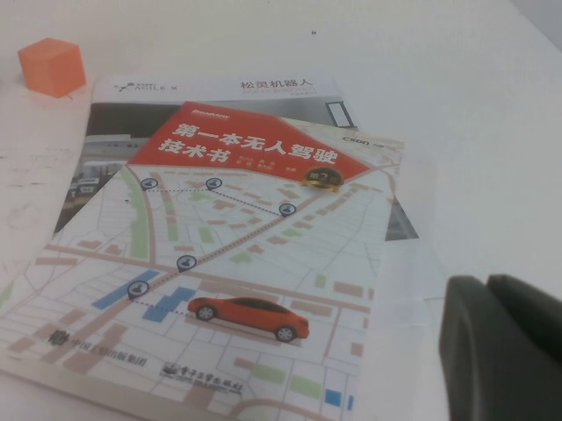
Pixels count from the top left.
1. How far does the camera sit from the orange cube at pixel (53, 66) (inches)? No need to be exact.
Approximately 18 in.
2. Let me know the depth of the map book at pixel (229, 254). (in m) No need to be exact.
Approximately 0.30 m.
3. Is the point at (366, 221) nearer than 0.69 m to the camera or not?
Yep.
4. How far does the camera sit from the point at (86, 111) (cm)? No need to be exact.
Approximately 44 cm.
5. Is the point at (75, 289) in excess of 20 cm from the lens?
Yep.
